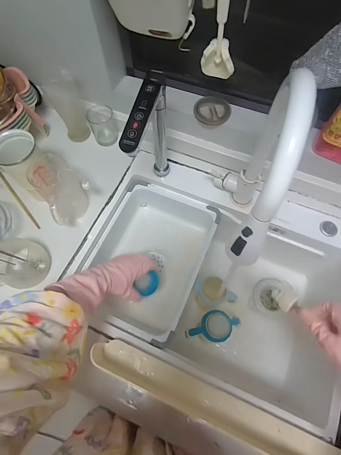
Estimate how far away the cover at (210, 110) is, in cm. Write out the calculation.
Endpoints: (193, 110), (231, 110)
Actual span: about 8.7 cm
Span in the image = 231 - 193 = 38 px
Focal length: about 260 px
Depth = focal length * actual span / span in the image = 260 * 8.7 / 38 = 59.5 cm
